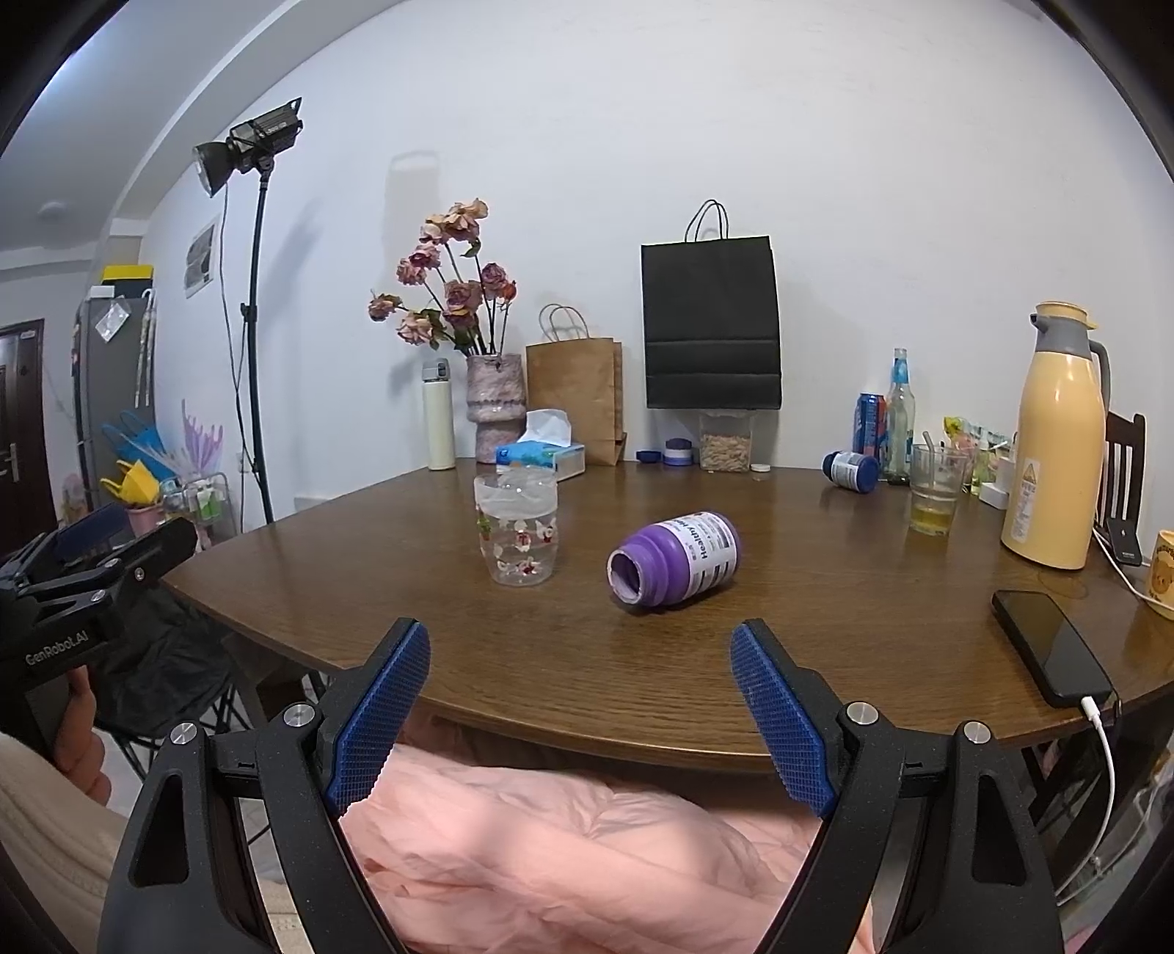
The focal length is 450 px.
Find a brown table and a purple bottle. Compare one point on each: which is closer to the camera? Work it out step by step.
Brown table: pixel (844, 646), depth ~ 25.8 cm
Purple bottle: pixel (675, 561), depth ~ 30.9 cm
Comparison: 25.8 < 30.9
Answer: brown table
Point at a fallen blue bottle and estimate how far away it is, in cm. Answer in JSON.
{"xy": [851, 470], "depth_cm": 63.7}
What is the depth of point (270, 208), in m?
1.13
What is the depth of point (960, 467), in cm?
41.0
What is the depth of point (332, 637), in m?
0.29
